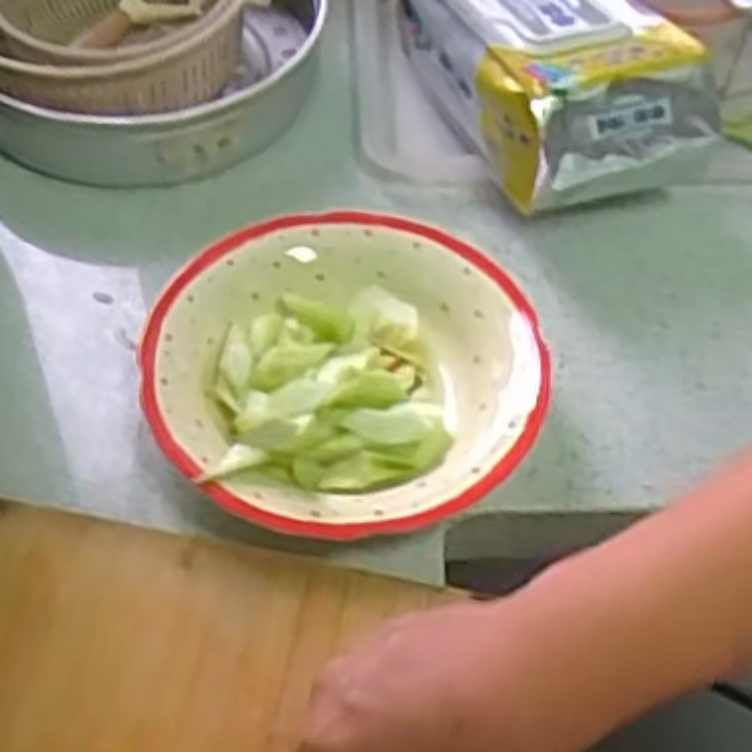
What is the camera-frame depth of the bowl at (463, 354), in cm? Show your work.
Edges: (139, 375), (552, 375)
Real span across the view ≈ 21.7 cm
Apparent span = 552 - 139 = 413 px
Focal length ≈ 1200 px
Depth = focal length × real span / apparent span = 1200 × 21.7 / 413 = 63.1 cm
